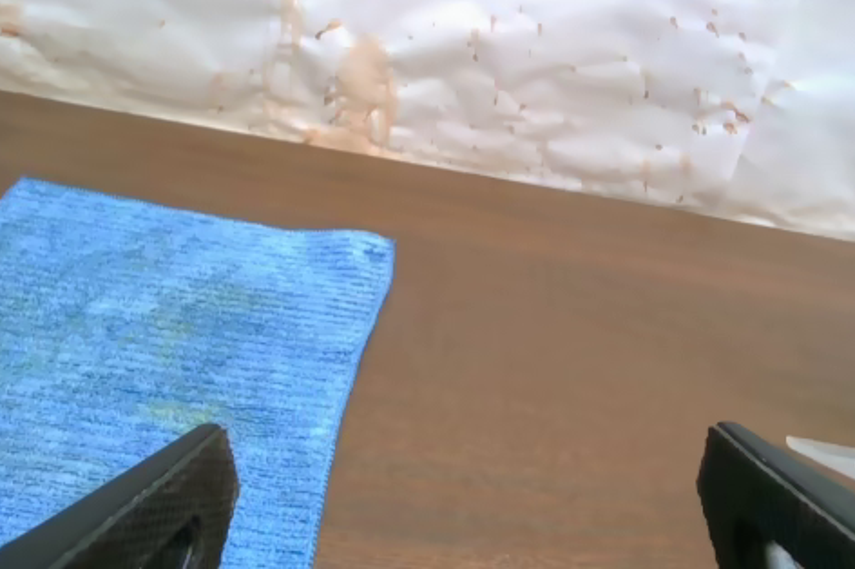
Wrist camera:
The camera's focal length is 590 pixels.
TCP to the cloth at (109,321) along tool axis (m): 0.206
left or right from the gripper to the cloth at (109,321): left
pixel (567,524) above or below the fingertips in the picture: below
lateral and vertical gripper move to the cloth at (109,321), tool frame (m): 0.218 to the left, 0.122 down
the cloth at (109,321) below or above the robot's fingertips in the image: above
